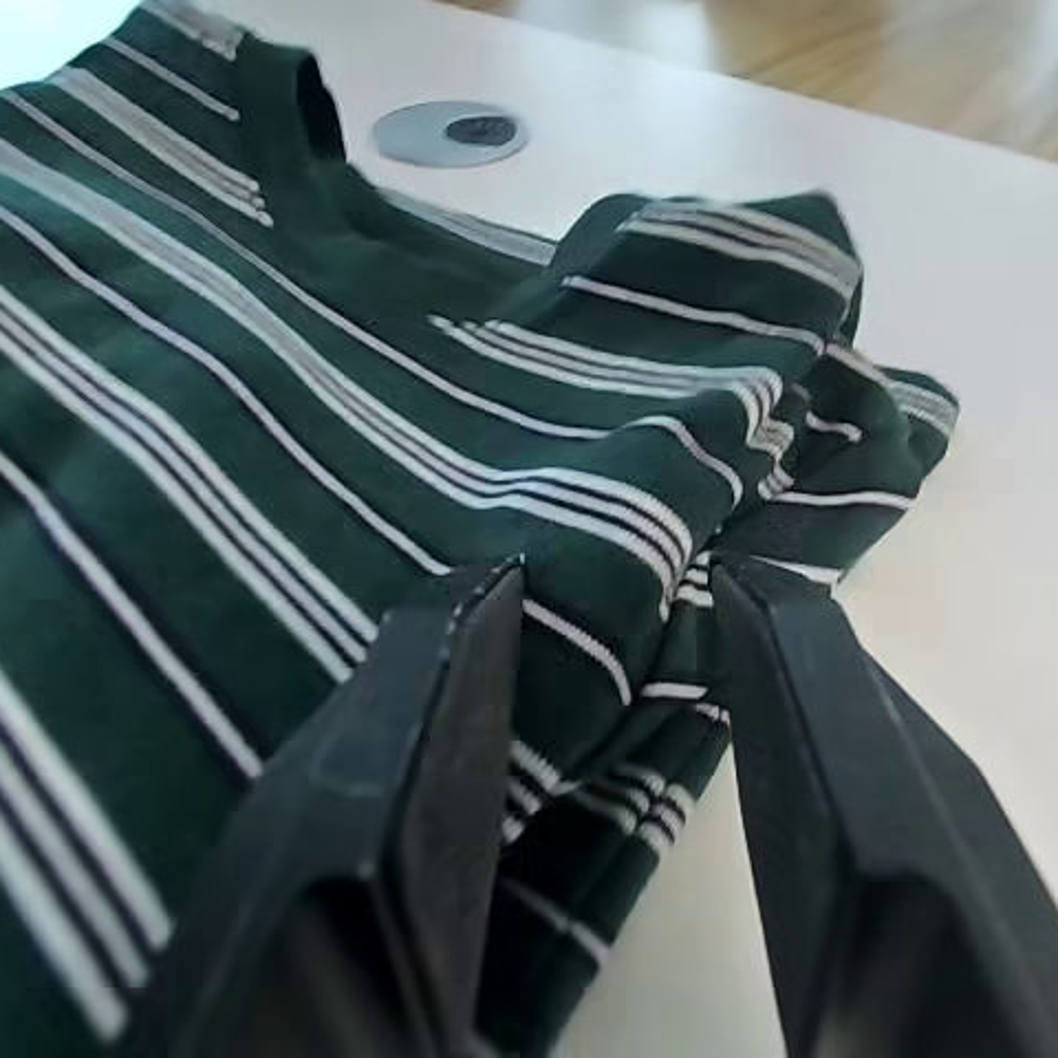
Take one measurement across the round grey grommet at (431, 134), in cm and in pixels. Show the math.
Physical size ≈ 6.0 cm
Opposite edges: (373, 134), (525, 134)
Size in pixels = 525 − 373 = 152 px
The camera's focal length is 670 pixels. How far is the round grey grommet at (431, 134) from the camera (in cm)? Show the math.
Depth = focal length × physical size ÷ size in pixels = 670 × 6.0 ÷ 152 = 26.4 cm
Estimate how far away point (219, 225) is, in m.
0.194
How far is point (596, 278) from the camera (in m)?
0.152
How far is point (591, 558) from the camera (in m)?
0.106
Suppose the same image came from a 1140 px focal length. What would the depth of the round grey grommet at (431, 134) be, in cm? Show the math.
Depth = focal length × physical size ÷ size in pixels = 1140 × 6.0 ÷ 152 = 45.0 cm
